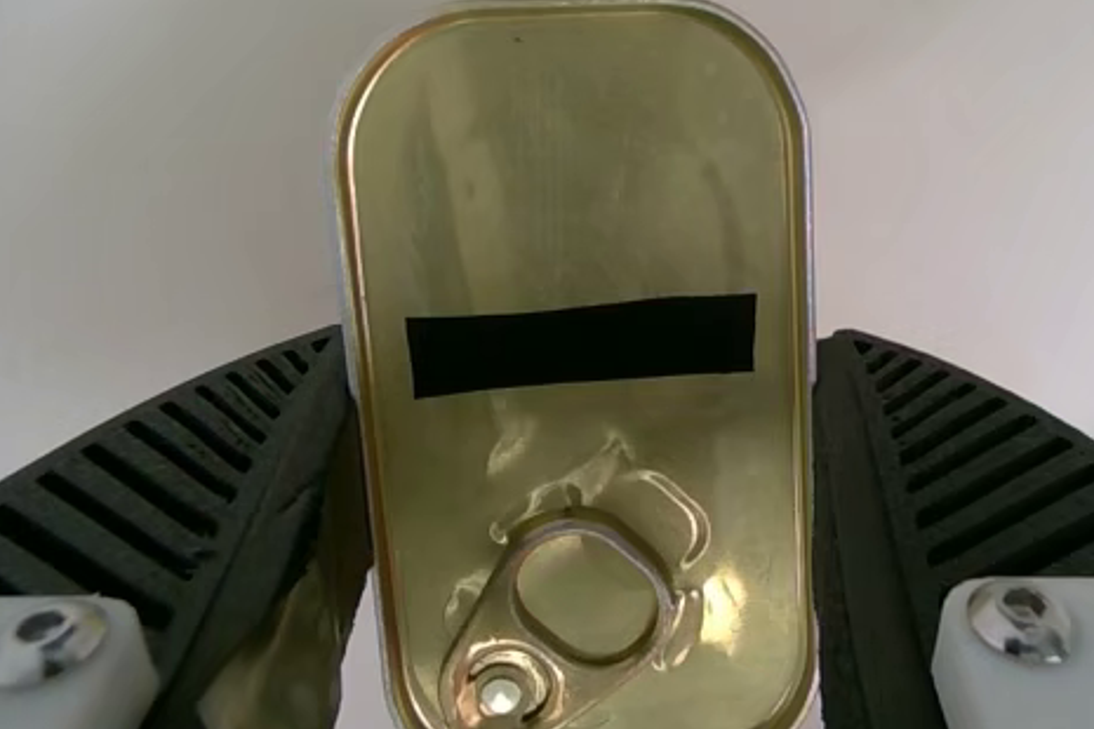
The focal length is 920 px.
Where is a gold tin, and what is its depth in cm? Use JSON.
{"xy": [586, 194], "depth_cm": 11.3}
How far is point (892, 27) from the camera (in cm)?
20.3
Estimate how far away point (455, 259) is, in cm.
11.2
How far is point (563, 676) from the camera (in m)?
0.117
